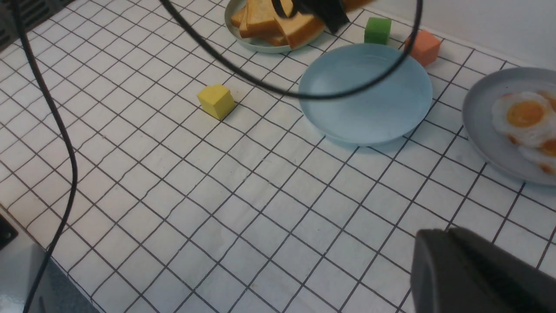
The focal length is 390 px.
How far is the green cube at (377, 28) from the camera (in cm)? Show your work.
Physical size ≈ 3.8 cm
Edges: (376, 43), (379, 18)
Size in the image = √((379 - 376)² + (43 - 18)²) = 25 px
Distance = focal length · physical size / size in the image = 390 · 3.8 / 25 = 59.3 cm
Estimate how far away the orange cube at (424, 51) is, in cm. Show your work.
Physical size ≈ 4.6 cm
Edges: (420, 63), (431, 34)
Size in the image = √((431 - 420)² + (63 - 34)²) = 31 px
Distance = focal length · physical size / size in the image = 390 · 4.6 / 31 = 57.9 cm
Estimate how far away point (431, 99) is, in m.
0.537
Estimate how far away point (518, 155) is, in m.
0.498
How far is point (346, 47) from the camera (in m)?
0.614
